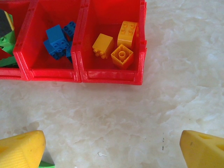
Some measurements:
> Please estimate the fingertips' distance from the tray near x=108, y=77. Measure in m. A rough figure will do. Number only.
0.18
